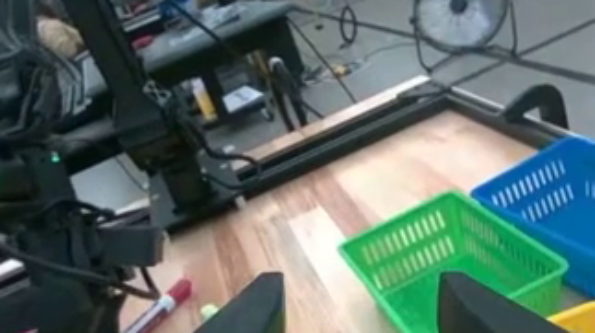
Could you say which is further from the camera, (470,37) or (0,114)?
(470,37)

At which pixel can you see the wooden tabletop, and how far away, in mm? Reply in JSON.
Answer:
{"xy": [321, 223], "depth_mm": 658}

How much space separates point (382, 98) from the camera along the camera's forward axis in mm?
947

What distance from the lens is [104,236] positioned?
47.9 centimetres

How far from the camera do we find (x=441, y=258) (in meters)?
0.507

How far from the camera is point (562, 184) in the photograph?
51.7 cm

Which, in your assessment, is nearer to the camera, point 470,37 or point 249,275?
point 249,275

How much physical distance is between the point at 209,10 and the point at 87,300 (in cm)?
110.2

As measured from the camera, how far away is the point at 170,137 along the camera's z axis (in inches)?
29.20

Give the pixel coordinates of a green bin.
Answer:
(452, 264)

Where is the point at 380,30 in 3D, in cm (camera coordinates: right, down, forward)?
(59.8, -97.8, 433.5)

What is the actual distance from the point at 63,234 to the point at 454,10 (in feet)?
11.238

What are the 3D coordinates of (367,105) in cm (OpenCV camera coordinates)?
(11.0, -9.5, 94.1)

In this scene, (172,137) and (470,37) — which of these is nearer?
(172,137)

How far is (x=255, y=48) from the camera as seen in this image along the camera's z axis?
133.7 centimetres

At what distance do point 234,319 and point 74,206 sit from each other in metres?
0.436

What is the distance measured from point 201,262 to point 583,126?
2184 millimetres

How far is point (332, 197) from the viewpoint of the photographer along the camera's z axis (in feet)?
2.311

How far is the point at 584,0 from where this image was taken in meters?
3.644
